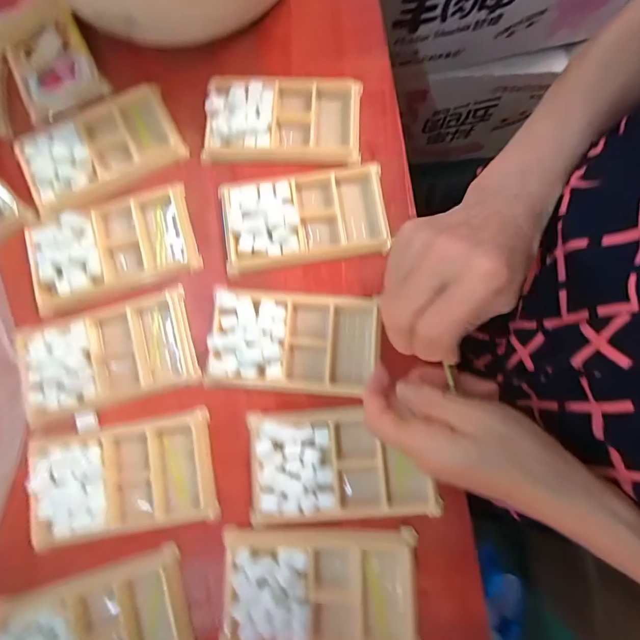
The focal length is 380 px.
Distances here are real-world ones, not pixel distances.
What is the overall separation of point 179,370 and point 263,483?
10.8 centimetres

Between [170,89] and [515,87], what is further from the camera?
[515,87]

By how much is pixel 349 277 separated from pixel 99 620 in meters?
0.31

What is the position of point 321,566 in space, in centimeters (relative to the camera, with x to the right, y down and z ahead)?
(0.1, 17.6, 26.9)

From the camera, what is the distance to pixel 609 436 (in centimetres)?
19.2

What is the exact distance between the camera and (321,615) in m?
0.26

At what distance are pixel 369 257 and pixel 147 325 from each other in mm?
189

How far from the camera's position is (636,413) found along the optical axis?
180 mm

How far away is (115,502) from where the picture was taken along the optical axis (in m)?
0.28

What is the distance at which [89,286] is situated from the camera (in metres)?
0.30

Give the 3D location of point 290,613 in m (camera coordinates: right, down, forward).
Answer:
(-0.020, 0.200, 0.256)

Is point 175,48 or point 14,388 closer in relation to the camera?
point 14,388

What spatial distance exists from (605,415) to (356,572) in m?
0.19

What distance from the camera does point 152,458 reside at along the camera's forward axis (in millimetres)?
280

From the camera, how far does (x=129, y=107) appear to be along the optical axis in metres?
0.33

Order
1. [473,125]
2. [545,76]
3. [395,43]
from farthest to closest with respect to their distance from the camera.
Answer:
[473,125] → [545,76] → [395,43]

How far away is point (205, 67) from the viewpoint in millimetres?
342

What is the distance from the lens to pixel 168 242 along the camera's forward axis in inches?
12.47

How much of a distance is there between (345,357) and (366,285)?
0.204 feet

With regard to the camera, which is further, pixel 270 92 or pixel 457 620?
pixel 270 92

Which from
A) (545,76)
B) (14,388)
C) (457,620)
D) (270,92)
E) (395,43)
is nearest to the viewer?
(457,620)

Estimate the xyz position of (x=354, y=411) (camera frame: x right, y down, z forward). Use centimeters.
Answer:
(2.7, 7.0, 29.0)

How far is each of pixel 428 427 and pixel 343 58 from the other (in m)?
0.34
